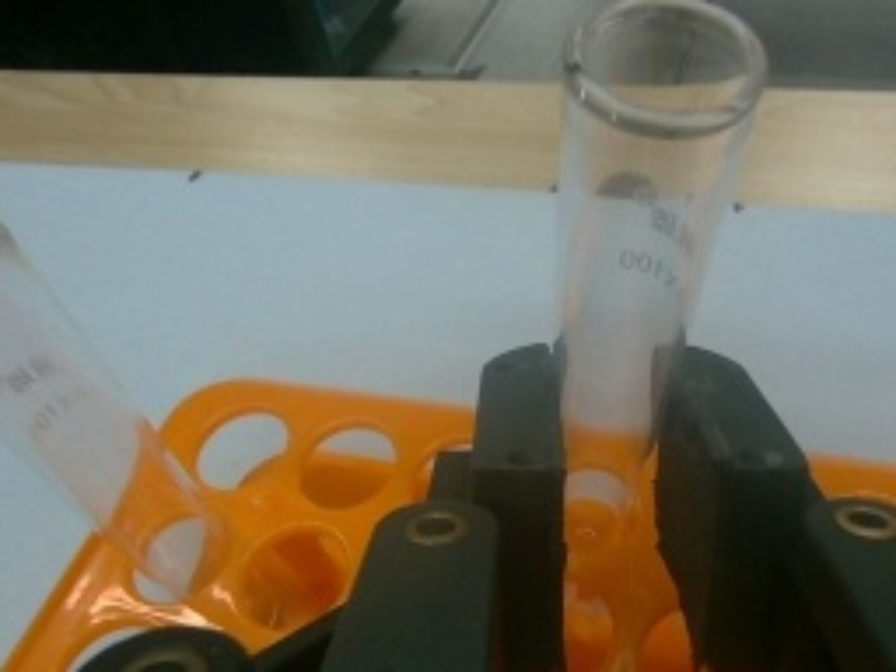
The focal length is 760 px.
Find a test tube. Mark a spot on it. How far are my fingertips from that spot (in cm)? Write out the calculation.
Where the fingertips would meet: pixel (611, 478), depth: about 11.2 cm
Test tube: pixel (64, 404), depth: about 9.2 cm
Forward = object depth - fingertip depth = 9.2 - 11.2 = -2.0 cm
Right of the fingertips: about -6.8 cm
Down from the fingertips: about -1.0 cm
Straight-line distance = sqrt(forward^2 + right^2 + down^2) = sqrt((-2.0)^2 + (-6.8)^2 + (-1.0)^2) = 7.2 cm
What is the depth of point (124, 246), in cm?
26.3
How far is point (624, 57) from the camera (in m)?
0.069
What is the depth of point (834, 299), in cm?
21.2
